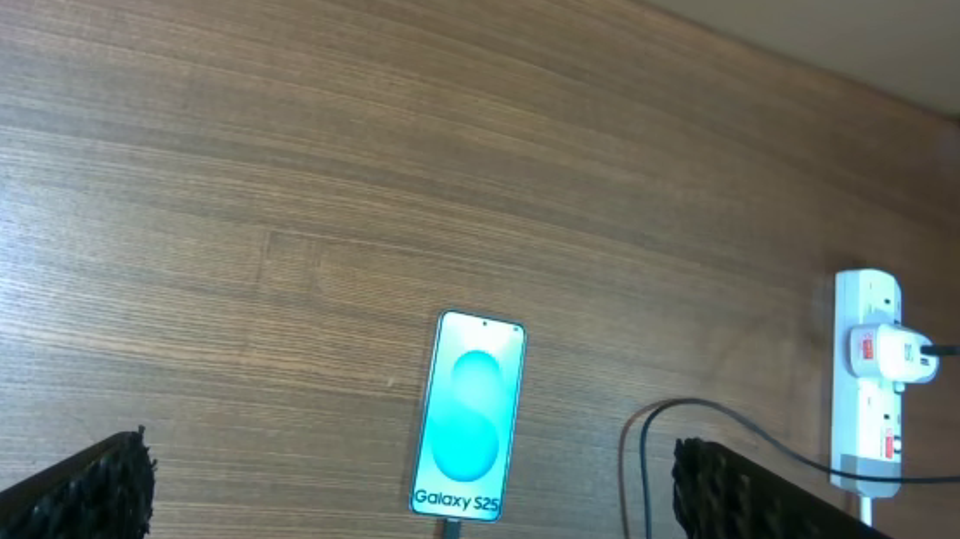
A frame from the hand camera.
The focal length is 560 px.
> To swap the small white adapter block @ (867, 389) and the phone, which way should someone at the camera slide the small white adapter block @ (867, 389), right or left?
left
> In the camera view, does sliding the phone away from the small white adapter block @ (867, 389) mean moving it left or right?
left
